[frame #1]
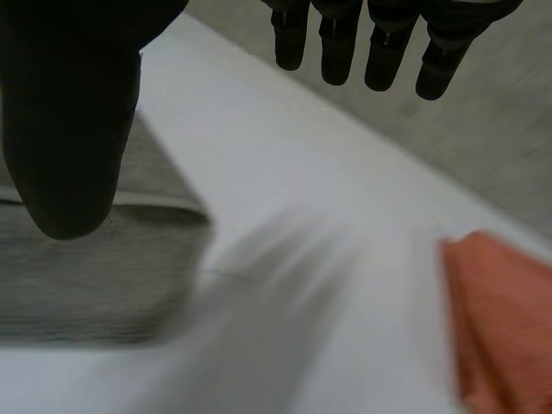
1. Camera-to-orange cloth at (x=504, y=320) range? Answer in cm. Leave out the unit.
25.7
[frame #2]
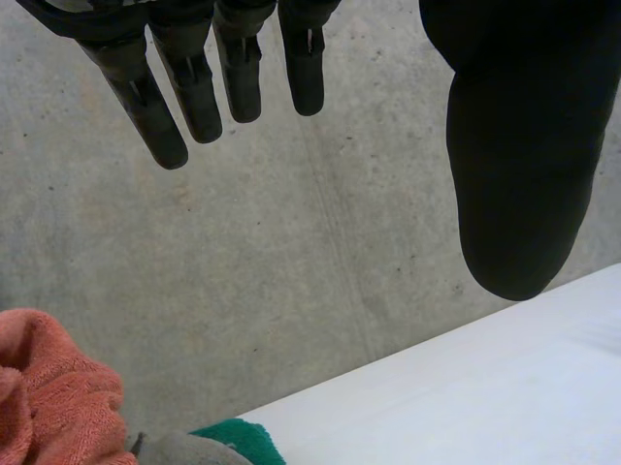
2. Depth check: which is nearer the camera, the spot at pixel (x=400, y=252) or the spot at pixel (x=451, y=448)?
spot at pixel (x=451, y=448)
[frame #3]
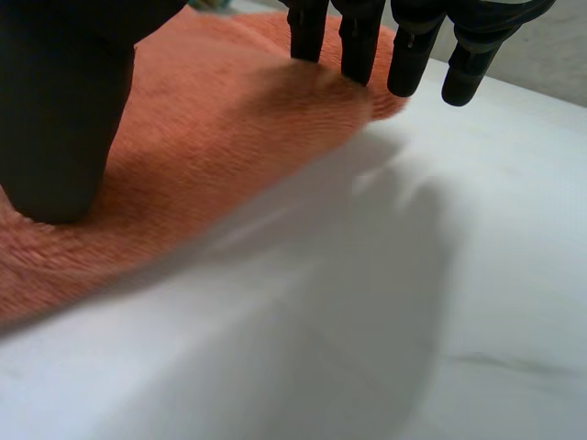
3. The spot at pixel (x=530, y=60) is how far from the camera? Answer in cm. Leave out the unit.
48.6
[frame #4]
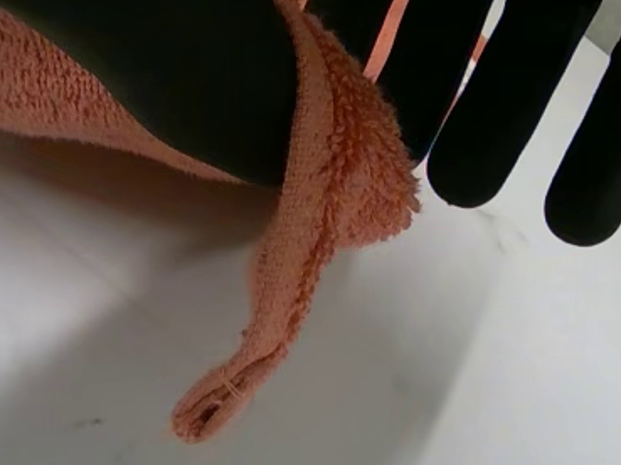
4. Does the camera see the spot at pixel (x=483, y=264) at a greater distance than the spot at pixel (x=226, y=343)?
yes
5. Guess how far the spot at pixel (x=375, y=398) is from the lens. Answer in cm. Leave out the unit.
20.5
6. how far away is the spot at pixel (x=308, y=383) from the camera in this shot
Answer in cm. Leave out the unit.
19.8
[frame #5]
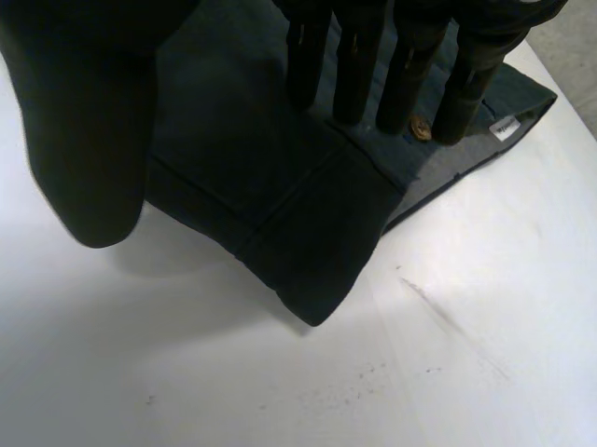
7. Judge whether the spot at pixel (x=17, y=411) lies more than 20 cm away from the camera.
no
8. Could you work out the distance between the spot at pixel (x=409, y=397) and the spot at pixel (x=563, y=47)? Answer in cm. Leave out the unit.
65.4
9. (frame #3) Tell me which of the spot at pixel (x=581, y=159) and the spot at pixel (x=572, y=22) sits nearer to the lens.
spot at pixel (x=581, y=159)
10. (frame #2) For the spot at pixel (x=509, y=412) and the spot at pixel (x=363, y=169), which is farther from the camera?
spot at pixel (x=363, y=169)
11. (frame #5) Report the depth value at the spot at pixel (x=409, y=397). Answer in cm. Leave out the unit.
15.5
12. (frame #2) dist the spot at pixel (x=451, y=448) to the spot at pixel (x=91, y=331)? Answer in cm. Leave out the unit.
56.7
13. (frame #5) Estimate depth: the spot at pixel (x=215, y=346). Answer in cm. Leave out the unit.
12.6
